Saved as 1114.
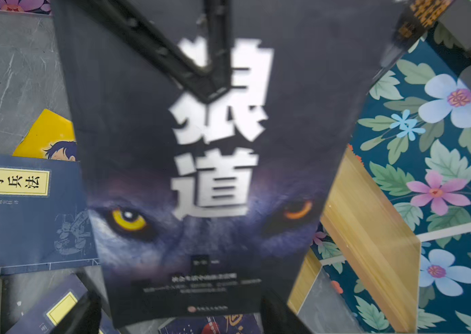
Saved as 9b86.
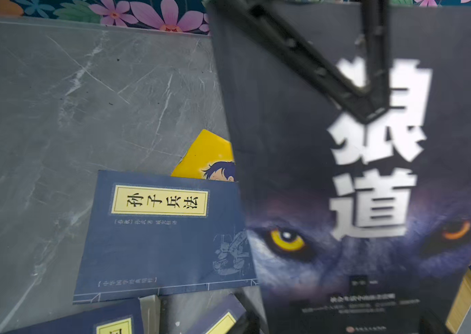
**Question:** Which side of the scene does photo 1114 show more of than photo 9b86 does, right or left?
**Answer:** right

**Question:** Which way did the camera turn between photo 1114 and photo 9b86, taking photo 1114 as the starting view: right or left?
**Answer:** left

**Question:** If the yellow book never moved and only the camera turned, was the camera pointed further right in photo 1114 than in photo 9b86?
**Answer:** yes

